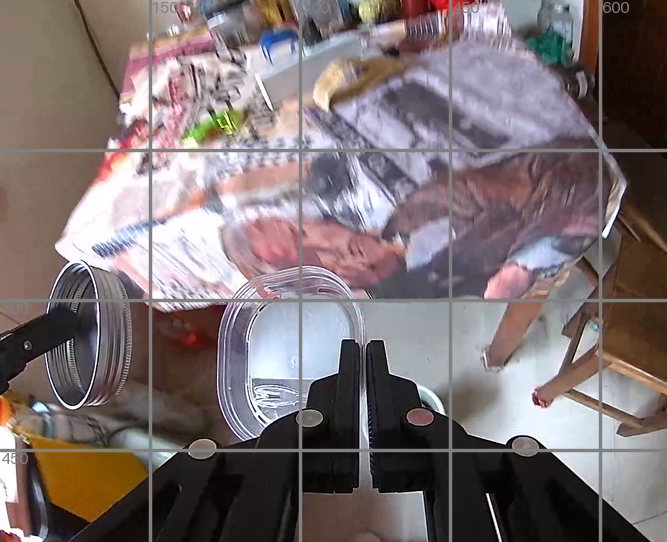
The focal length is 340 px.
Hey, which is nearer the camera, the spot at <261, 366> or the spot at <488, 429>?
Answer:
The spot at <261, 366>.
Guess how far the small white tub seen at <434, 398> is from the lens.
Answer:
Approximately 26.7 in.
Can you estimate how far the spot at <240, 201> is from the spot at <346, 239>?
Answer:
Approximately 4.4 in.
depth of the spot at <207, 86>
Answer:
Approximately 21.5 in.
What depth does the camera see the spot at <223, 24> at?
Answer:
Approximately 18.9 in.
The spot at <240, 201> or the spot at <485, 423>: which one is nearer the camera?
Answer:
The spot at <240, 201>.
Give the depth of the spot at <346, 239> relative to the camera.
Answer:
Approximately 12.8 in.
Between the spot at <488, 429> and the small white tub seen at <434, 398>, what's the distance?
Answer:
Approximately 9.6 in.
